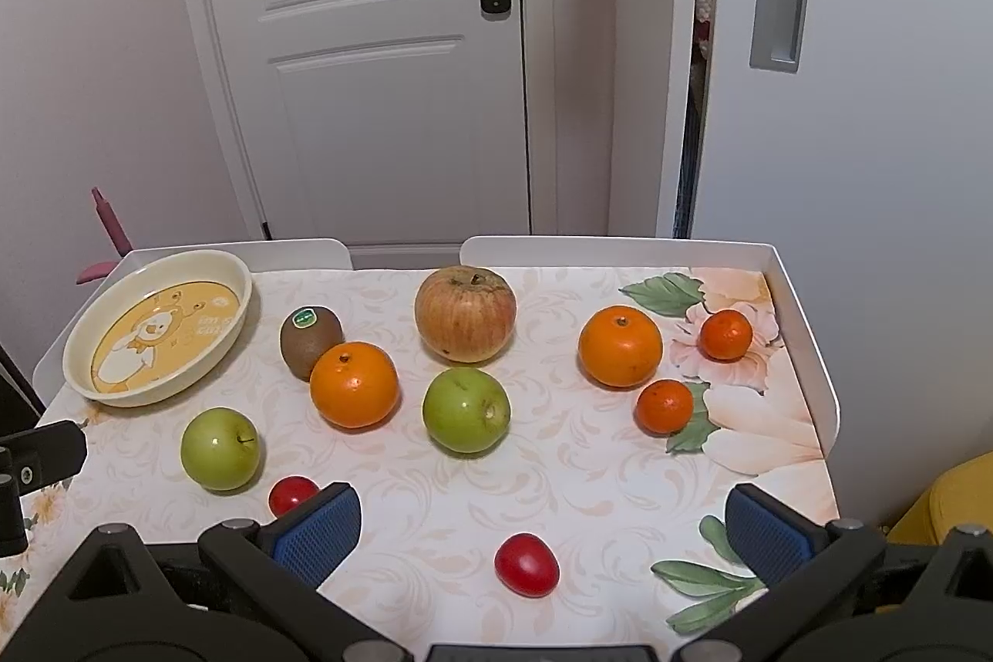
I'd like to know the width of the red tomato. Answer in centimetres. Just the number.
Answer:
3.7
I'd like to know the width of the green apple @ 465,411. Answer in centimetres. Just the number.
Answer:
5.5
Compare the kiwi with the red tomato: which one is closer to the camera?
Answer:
red tomato
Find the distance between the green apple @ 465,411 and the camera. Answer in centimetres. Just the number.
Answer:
33.9
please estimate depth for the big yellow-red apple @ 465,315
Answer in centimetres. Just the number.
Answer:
38.3
